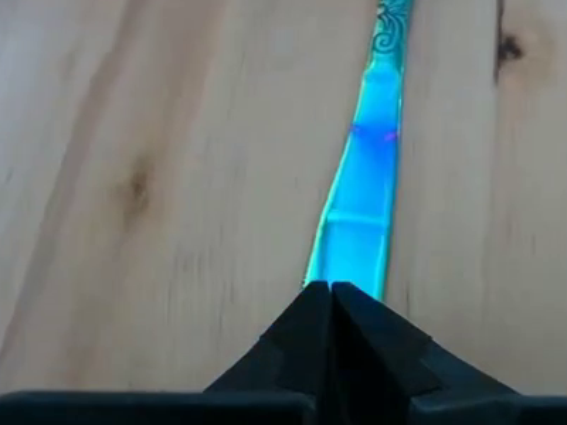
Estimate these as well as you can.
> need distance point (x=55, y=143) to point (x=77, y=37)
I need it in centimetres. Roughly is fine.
approx 4 centimetres
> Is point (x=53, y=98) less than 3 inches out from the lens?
no
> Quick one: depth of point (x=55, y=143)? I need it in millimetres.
Point (x=55, y=143) sits about 155 millimetres away.
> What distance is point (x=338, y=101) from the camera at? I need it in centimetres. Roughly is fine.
Maybe 14 centimetres.
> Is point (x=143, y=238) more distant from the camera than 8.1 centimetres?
yes
